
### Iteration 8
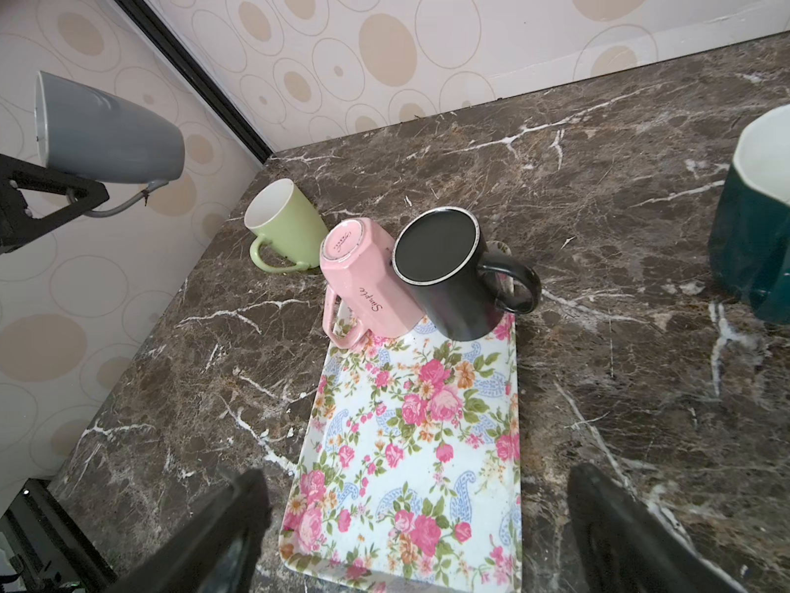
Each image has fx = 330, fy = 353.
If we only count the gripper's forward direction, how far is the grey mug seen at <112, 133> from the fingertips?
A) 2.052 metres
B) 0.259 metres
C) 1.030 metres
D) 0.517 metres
B)

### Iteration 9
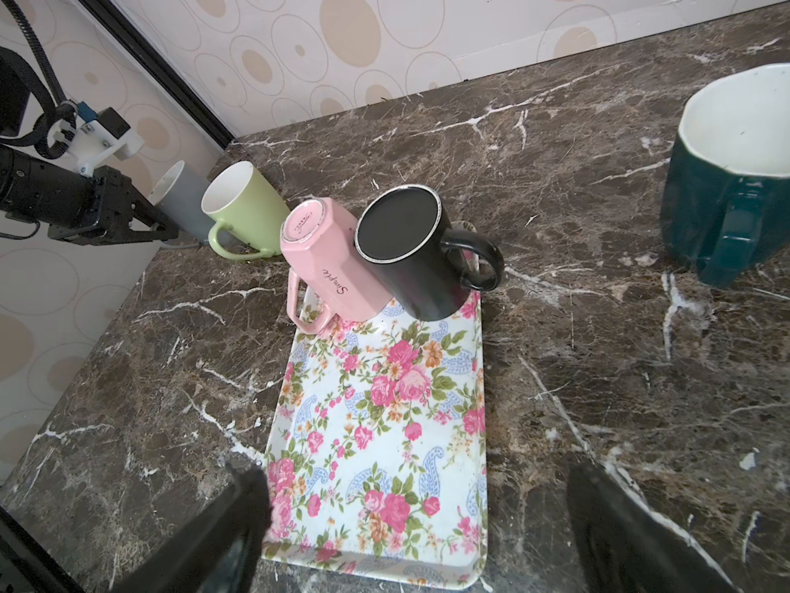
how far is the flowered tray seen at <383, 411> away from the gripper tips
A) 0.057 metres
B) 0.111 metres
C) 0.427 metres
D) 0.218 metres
D)
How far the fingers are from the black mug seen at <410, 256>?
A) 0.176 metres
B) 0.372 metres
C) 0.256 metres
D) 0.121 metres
A)
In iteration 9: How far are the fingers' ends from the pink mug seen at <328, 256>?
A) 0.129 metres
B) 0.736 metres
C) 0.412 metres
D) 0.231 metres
D)

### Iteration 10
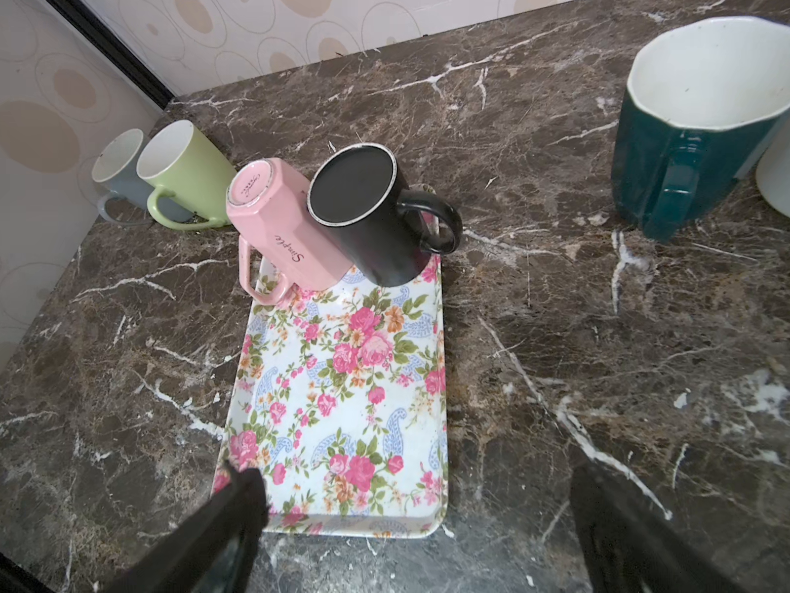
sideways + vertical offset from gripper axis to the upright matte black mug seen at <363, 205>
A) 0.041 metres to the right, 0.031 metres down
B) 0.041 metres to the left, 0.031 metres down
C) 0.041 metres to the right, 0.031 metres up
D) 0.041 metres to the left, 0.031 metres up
D)
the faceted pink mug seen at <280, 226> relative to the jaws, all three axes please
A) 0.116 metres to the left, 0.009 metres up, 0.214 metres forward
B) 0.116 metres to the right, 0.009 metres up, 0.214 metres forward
A)
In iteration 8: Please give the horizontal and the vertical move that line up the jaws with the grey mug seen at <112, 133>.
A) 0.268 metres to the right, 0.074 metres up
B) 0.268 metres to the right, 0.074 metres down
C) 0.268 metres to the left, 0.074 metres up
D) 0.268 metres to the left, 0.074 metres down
C)

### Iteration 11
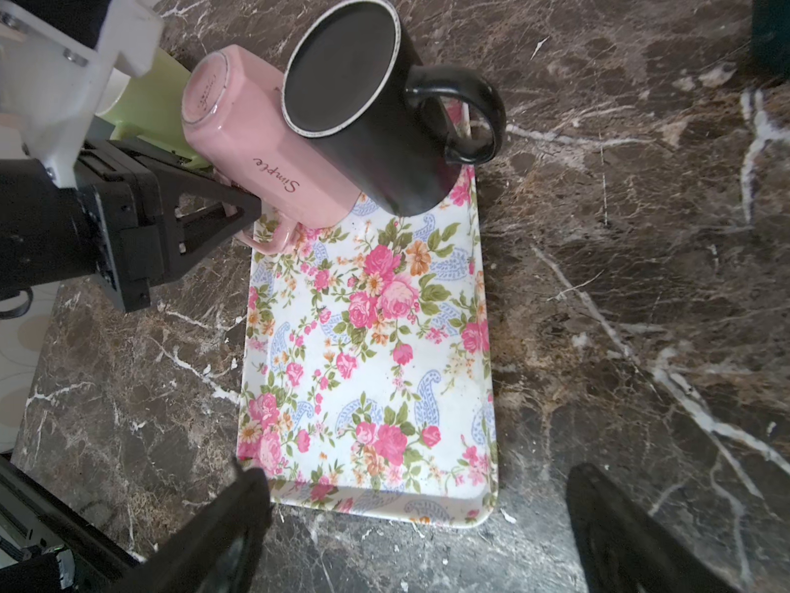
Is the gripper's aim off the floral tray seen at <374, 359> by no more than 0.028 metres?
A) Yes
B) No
B)
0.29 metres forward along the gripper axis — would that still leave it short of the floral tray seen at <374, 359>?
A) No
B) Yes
A)
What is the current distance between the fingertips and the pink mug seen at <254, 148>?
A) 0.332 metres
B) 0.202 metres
B)
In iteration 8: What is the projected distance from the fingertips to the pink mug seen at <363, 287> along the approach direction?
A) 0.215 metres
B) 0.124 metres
A)
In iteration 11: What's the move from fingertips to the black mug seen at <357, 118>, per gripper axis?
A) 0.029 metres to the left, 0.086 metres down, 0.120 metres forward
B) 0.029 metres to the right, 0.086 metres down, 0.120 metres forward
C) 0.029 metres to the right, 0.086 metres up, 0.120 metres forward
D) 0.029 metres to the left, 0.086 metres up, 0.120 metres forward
D)
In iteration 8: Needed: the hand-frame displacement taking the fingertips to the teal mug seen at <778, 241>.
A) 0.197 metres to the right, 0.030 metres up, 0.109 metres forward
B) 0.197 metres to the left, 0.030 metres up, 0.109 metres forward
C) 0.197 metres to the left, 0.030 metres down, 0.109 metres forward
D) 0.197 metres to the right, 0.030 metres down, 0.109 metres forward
A)
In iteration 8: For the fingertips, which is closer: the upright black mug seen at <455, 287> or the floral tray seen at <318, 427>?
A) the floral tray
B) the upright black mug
B)
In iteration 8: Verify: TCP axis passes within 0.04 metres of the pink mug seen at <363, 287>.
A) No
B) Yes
A)
